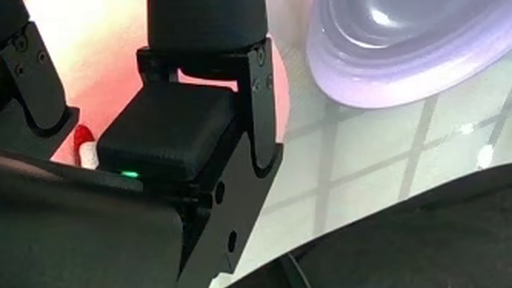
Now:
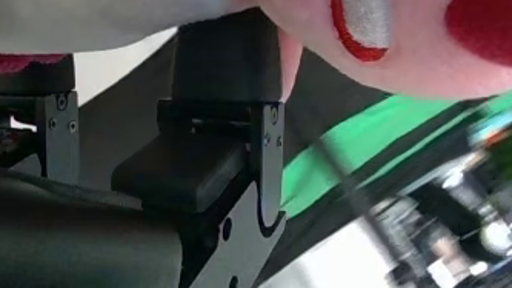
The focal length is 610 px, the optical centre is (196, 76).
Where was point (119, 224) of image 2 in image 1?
on the gripper
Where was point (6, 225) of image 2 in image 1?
on the gripper
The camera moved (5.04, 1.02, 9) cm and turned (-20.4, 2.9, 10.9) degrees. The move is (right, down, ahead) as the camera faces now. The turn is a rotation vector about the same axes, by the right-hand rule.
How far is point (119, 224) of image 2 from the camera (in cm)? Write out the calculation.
In image 1: it moves with the camera, so can't triangulate
Depth by eye ≈ 7.8 cm
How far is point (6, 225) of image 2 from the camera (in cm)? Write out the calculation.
In image 1: it moves with the camera, so can't triangulate
Depth by eye ≈ 6.4 cm
